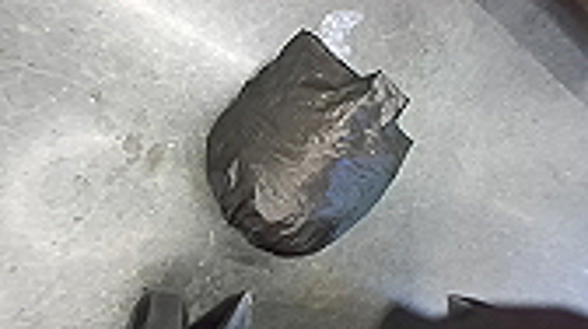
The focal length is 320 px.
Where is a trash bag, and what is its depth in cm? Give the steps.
Position in the image: (309, 141)
Edge pixels: (231, 223), (379, 75)
Size in the image = sqrt((379 - 231)^2 + (223 - 75)^2) = 209 px
Actual size ≈ 30.1 cm
Depth = focal length * actual size / size in the image = 320 * 30.1 / 209 = 46.1 cm
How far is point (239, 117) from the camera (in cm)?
46.9
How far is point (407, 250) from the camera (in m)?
0.801
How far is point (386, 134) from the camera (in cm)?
46.0
